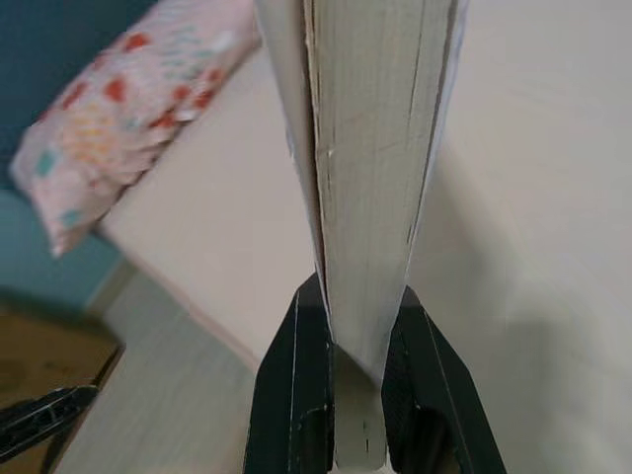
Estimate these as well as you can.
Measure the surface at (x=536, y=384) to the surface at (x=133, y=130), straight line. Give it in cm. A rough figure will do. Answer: My estimate is 73 cm.
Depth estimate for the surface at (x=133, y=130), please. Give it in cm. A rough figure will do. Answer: The camera is 73 cm from the surface at (x=133, y=130).
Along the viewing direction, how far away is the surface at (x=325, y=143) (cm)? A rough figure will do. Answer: Close to 6 cm.
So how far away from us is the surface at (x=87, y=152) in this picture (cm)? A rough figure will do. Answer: I'd estimate 73 cm.
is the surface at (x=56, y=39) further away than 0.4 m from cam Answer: yes
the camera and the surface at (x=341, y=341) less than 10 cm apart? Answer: yes
